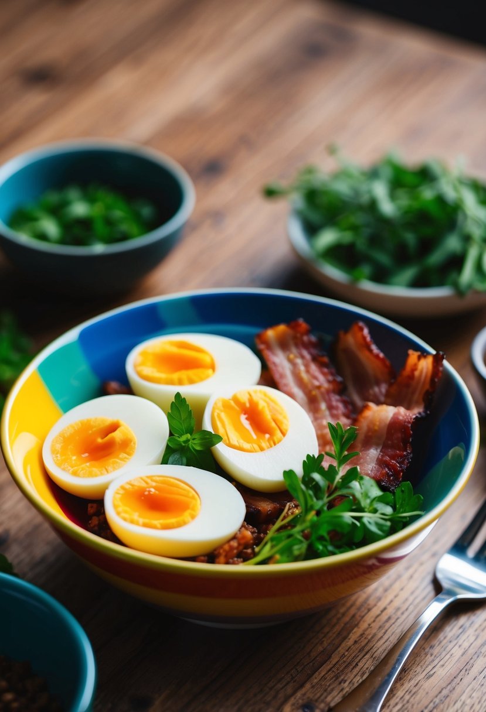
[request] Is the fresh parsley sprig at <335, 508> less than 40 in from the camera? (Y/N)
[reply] Y
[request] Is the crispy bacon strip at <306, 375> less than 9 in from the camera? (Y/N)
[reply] N
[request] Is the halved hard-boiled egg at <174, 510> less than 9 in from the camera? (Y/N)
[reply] N
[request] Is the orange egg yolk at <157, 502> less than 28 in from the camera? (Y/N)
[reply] Y
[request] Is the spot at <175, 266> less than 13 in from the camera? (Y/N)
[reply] N
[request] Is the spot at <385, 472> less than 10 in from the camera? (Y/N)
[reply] N
